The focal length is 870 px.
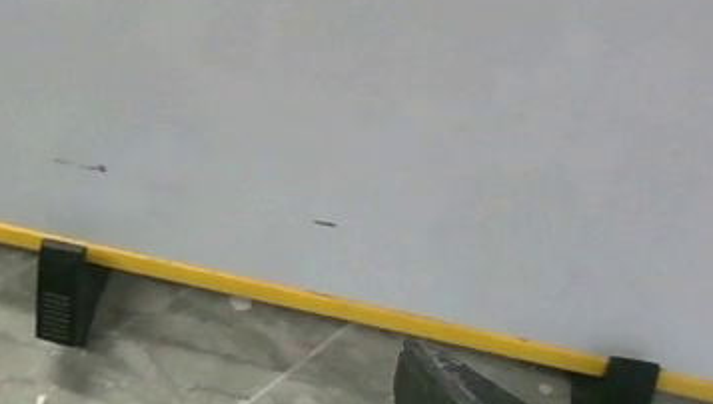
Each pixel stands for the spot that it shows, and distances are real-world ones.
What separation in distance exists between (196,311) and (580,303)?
0.112m

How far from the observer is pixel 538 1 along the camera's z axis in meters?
0.208

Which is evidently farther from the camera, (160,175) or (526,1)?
(160,175)

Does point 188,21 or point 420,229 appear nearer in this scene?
point 188,21

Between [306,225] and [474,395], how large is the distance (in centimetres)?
12.3

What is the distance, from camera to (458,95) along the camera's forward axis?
0.218m

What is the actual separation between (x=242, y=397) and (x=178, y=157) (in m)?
0.077

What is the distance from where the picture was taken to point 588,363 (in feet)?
0.810

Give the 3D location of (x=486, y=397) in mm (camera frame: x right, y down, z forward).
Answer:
(17, 26, 118)

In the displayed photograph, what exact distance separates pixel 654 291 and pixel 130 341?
5.82 inches

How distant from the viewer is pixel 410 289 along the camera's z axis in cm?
24.2

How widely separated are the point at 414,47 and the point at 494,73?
2.0cm

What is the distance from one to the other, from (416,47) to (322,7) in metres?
0.024

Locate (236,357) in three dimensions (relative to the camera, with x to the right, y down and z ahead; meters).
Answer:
(-0.037, 0.048, 0.262)

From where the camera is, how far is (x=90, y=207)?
0.237 metres

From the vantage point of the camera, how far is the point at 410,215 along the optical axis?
0.762 ft

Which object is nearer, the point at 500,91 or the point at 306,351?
the point at 500,91

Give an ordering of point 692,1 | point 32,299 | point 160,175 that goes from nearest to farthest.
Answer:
point 692,1
point 160,175
point 32,299

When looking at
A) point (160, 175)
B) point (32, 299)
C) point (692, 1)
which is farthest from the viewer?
point (32, 299)

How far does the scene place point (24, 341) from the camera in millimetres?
251

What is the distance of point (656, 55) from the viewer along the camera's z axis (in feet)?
0.696

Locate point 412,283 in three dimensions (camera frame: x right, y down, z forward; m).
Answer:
(0.014, 0.022, 0.241)

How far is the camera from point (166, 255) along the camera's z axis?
0.796 ft
